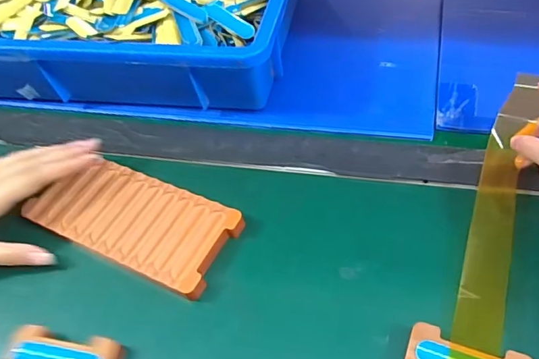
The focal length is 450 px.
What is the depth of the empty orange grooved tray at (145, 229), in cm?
36.2
